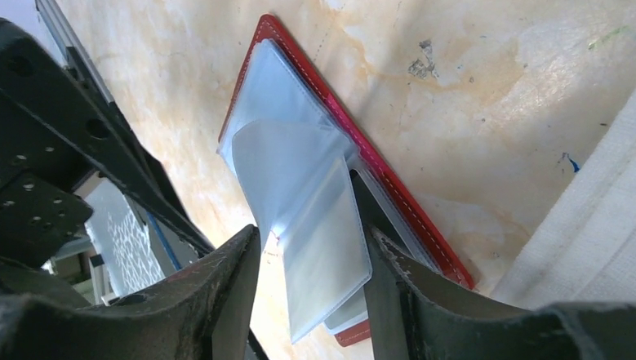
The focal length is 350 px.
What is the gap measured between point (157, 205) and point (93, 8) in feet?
1.21

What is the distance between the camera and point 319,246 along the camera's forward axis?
6.32 inches

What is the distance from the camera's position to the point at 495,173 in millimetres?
118

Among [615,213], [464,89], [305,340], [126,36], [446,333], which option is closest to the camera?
[446,333]

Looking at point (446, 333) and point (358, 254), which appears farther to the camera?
point (358, 254)

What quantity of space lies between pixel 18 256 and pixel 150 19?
20.9 centimetres

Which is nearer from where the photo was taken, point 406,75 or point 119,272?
point 406,75

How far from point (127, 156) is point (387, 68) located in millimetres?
117

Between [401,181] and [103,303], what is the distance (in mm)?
986

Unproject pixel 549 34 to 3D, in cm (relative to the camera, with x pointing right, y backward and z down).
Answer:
(6.4, -9.7, -4.0)

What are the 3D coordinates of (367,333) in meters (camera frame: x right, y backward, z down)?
(0.026, -0.181, 0.079)

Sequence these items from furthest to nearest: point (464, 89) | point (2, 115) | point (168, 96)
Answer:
1. point (168, 96)
2. point (2, 115)
3. point (464, 89)

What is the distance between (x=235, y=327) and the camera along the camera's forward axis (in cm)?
10.1

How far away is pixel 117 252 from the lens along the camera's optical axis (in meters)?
0.65

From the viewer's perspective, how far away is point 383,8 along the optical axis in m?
0.13

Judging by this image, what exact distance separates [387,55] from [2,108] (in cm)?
15.3

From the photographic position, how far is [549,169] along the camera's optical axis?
106mm

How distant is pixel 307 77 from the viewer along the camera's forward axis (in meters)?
0.17

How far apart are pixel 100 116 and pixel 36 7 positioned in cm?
70.0

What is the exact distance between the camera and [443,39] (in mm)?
119

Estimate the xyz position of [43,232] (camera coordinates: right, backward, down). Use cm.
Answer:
(-14.0, -17.8, 2.7)

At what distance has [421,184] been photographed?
14.1cm

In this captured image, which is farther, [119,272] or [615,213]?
[119,272]
